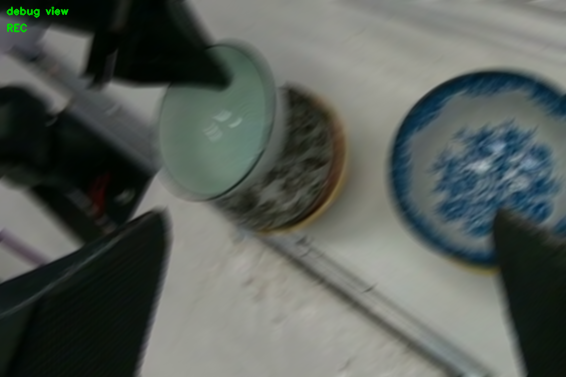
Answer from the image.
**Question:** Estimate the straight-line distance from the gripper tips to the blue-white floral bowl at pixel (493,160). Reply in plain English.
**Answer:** The fingertips are 8.9 in from the blue-white floral bowl at pixel (493,160).

